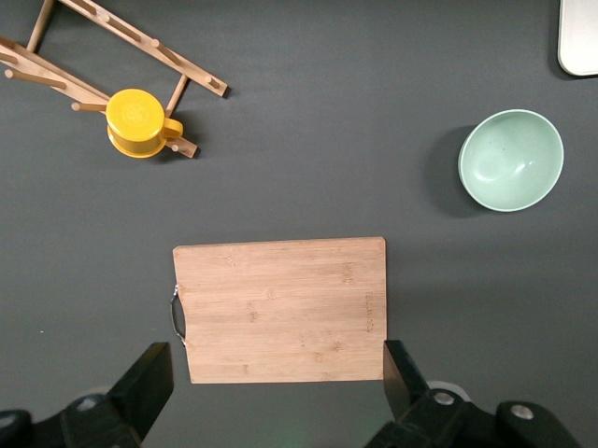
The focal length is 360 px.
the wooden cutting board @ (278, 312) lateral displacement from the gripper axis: Left 2.7 cm
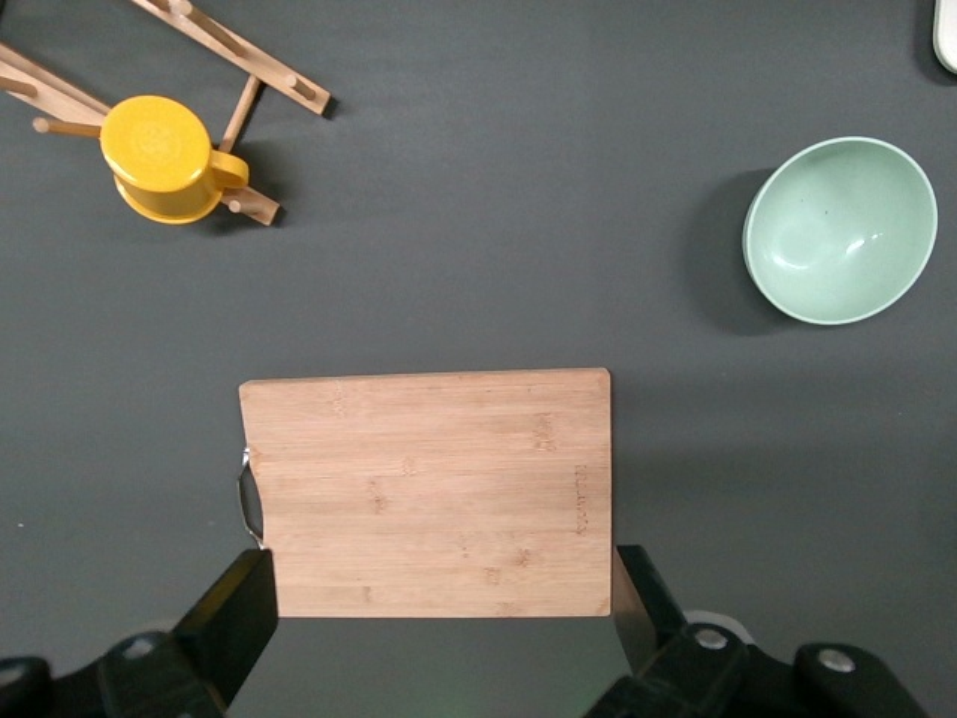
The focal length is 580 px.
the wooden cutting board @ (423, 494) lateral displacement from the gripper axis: Left 4.5 cm
